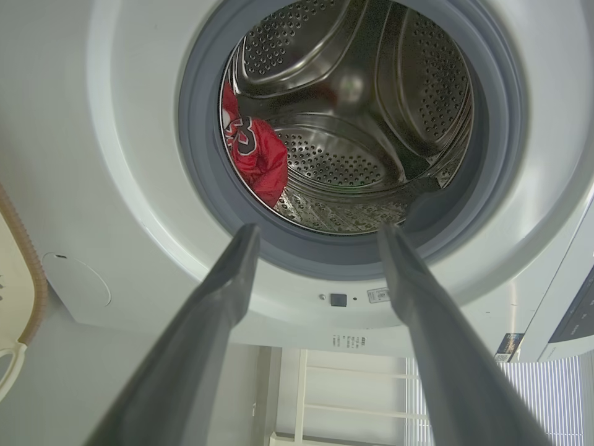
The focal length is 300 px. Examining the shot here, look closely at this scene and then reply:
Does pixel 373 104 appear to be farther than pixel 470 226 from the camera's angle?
Yes

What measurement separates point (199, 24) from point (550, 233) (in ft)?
1.324

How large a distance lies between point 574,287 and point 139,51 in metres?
0.543

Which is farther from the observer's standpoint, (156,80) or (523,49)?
(156,80)

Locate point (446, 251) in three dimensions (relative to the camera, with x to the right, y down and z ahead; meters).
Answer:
(0.179, 0.034, 0.353)

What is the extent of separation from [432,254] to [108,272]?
44.2 centimetres

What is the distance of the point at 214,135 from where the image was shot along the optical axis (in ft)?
1.195

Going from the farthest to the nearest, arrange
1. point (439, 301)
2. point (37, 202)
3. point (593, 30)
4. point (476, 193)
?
point (37, 202) > point (476, 193) > point (593, 30) > point (439, 301)

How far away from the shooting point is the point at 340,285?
417 millimetres

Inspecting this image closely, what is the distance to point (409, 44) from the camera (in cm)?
55.2

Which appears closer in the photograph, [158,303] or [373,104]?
[158,303]

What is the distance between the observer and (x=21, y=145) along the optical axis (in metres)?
0.360

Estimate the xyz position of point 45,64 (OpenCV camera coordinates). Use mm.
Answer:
(-242, -153, 300)

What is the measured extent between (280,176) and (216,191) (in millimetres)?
132

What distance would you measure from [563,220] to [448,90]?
0.400 m

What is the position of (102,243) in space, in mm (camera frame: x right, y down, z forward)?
(-257, 27, 424)

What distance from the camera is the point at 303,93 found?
661 millimetres

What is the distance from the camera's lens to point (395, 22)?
0.536 meters

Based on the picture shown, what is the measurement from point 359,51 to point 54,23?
484 millimetres

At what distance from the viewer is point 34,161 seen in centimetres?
37.0

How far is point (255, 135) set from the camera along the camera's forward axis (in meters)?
0.450

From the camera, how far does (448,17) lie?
0.232m

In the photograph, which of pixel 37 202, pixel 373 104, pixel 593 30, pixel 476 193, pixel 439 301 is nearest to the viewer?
pixel 439 301
